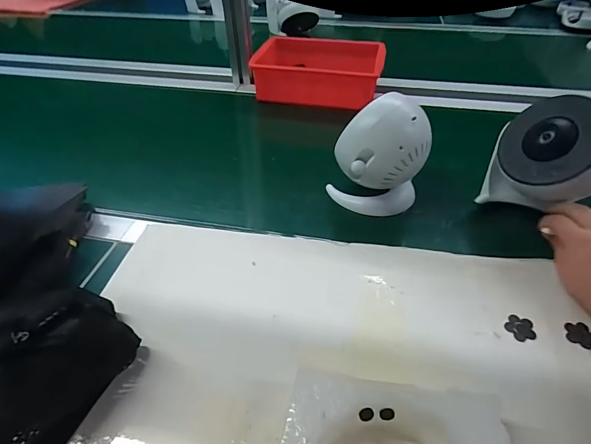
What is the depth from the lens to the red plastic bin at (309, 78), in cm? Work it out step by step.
Edge pixels: (248, 67), (381, 75)
Actual span parallel to the image plane: about 26.8 cm
Span in the image = sqrt((381 - 248)^2 + (75 - 67)^2) = 133 px
Focal length: about 360 px
Distance from the camera = focal length * actual span / span in the image = 360 * 26.8 / 133 = 72.5 cm
